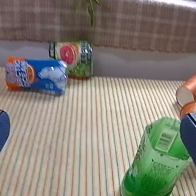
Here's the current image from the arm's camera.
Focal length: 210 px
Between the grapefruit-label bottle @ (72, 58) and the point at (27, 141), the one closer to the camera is the point at (27, 141).
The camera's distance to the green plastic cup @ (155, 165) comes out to 19 cm.
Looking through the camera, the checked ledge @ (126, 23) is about 46 cm away.
